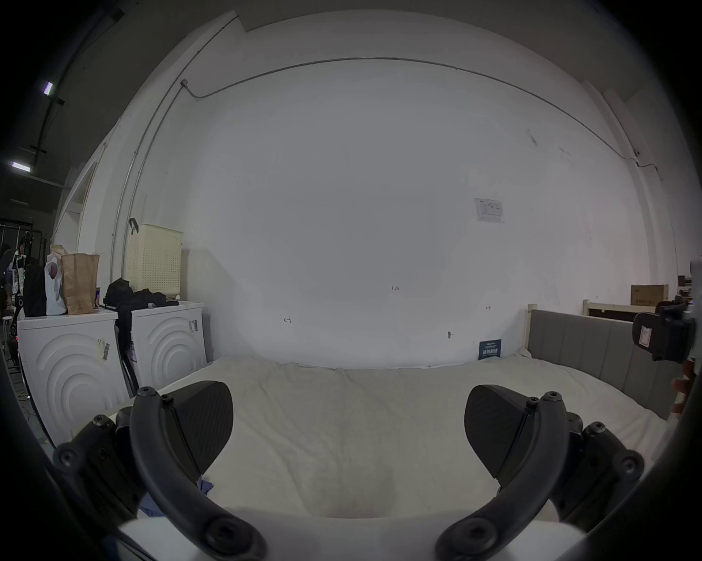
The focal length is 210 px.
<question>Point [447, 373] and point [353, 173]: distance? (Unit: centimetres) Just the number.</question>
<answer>130.4</answer>
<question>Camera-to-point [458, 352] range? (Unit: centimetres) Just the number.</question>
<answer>113.7</answer>
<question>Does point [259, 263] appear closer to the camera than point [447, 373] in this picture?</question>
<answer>No.</answer>
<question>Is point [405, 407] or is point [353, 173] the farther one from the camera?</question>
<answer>point [353, 173]</answer>
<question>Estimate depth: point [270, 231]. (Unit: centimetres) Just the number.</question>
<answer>124.9</answer>
